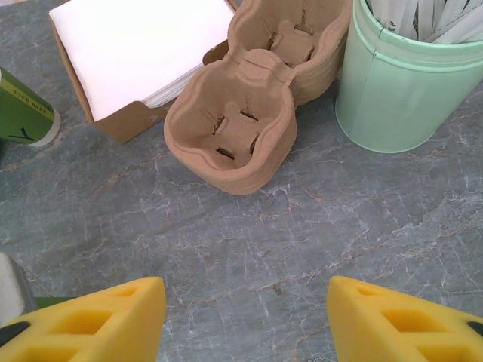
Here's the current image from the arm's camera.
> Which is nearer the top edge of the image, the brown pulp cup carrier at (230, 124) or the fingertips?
the brown pulp cup carrier at (230, 124)
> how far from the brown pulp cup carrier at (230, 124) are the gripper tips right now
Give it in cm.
22.3
